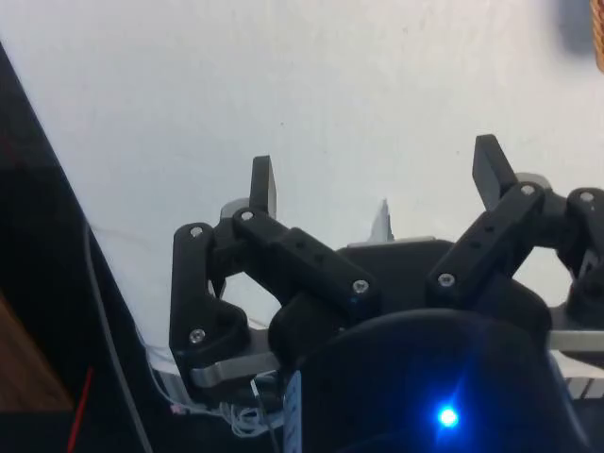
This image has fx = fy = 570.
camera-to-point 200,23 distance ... 0.54 meters
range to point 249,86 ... 0.59 meters
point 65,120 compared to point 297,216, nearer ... point 65,120
